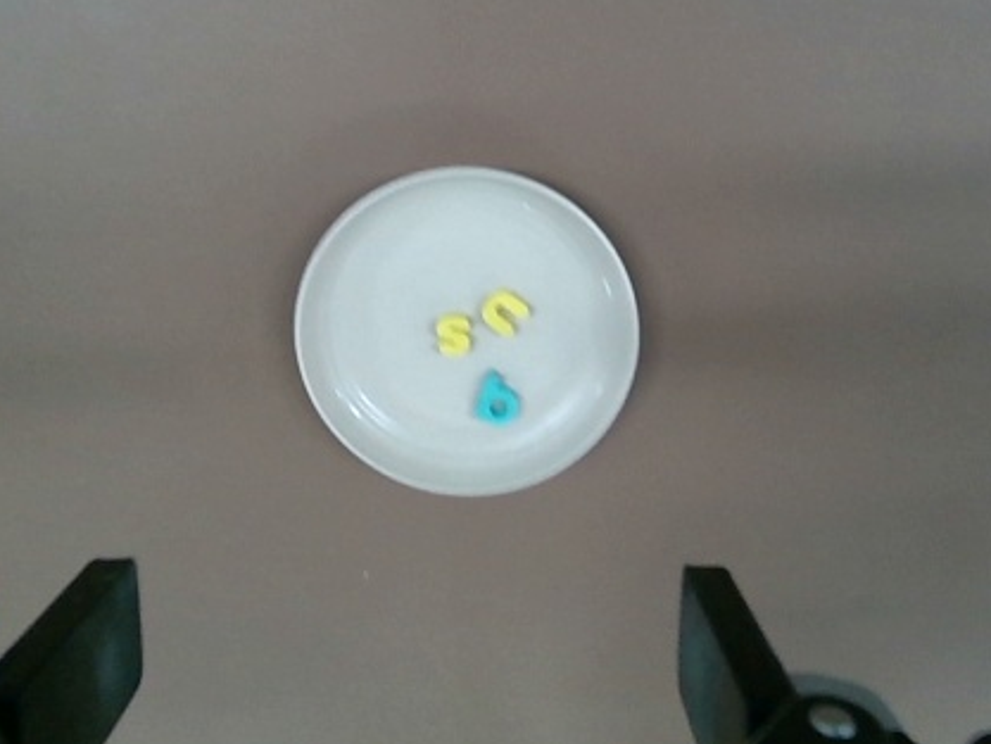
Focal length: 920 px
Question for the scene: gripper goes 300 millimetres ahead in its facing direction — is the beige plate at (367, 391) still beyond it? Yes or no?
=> yes
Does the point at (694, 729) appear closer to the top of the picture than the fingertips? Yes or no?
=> no
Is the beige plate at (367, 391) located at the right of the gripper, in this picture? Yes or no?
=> no
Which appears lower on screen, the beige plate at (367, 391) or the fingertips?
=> the fingertips
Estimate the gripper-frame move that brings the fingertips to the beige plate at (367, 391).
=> 53 millimetres to the left; 71 millimetres down; 391 millimetres forward
